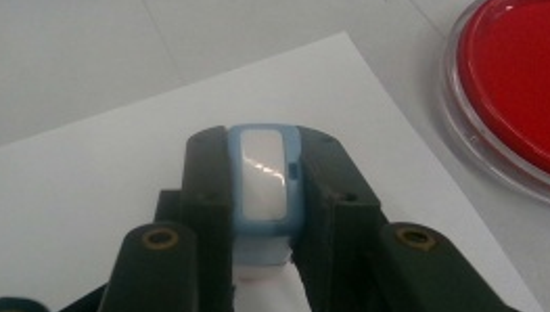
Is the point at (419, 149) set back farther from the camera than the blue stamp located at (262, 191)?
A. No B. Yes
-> B. Yes
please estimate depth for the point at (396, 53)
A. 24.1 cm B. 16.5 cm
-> B. 16.5 cm
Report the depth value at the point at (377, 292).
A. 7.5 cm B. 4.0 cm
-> A. 7.5 cm
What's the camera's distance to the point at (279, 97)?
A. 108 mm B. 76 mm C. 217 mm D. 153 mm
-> D. 153 mm
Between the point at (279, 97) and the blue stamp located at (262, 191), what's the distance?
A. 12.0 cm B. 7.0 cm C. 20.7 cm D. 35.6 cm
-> B. 7.0 cm
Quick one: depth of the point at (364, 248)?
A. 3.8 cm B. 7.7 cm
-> B. 7.7 cm
